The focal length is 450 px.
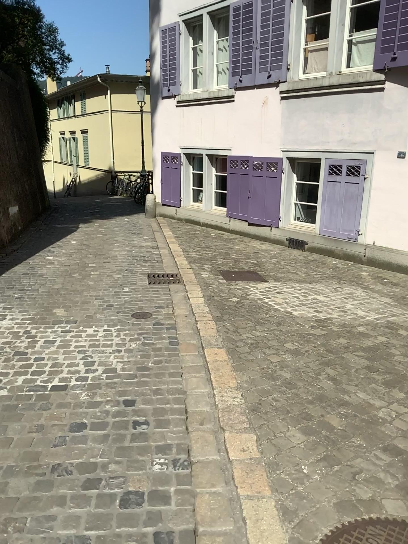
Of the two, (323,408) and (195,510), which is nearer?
(195,510)

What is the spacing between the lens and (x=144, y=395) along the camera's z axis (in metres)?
2.62

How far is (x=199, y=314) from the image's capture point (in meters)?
4.02

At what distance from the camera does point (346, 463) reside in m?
2.06

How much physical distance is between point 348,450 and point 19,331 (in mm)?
2566

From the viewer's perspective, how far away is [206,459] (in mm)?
2088

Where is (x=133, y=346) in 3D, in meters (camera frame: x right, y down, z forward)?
(-0.52, 0.56, 3.32)

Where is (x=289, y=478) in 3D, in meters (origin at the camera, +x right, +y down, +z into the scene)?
(0.36, 0.88, 1.93)

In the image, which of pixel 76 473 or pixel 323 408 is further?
pixel 323 408

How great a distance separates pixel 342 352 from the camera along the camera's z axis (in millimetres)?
3309

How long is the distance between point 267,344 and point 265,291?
1.52m

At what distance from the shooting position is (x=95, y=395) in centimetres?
260

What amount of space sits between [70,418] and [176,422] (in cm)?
56

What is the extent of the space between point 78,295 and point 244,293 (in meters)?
1.70

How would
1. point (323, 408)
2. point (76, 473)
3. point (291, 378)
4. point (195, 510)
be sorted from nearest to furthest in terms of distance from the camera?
point (195, 510), point (76, 473), point (323, 408), point (291, 378)

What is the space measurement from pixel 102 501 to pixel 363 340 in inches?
97.6

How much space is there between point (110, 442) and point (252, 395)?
846mm

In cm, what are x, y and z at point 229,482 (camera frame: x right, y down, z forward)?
(11, 90, 193)

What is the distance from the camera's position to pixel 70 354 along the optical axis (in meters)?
3.14

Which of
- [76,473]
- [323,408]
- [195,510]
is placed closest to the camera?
[195,510]

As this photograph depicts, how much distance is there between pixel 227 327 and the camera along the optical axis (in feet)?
12.1

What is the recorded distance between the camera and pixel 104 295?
4.67 meters
